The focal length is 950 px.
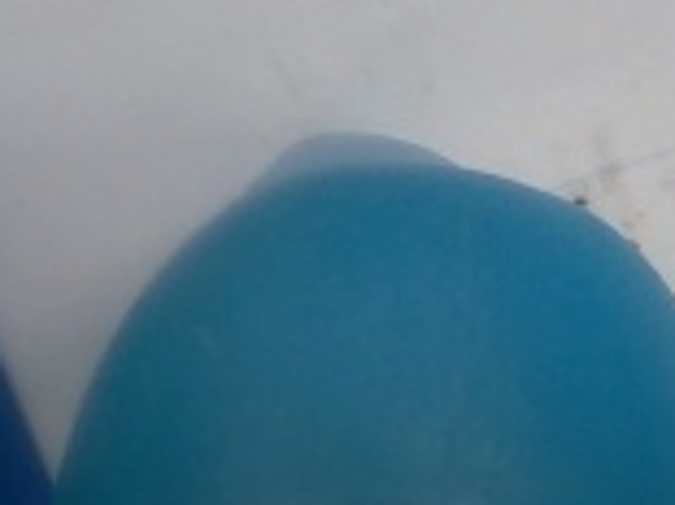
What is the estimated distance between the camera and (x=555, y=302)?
0.065 meters

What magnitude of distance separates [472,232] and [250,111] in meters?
0.161

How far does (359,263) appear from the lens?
0.214 ft

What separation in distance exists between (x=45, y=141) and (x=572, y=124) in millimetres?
122

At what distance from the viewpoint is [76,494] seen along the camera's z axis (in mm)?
67

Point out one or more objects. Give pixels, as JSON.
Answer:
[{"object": "blue bottle", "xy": [402, 398]}]

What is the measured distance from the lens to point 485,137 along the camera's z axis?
0.225 metres

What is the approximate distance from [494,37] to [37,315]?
0.126 meters

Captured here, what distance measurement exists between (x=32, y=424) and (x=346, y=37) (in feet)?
0.394

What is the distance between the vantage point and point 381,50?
22.2 centimetres

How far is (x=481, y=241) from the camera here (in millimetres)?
67

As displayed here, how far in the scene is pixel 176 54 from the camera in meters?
0.221

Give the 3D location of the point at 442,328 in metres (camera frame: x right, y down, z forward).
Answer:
(0.007, 0.005, 0.062)

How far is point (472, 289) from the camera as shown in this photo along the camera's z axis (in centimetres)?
6.4

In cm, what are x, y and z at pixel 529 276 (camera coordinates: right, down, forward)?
(1.3, 0.2, 6.6)
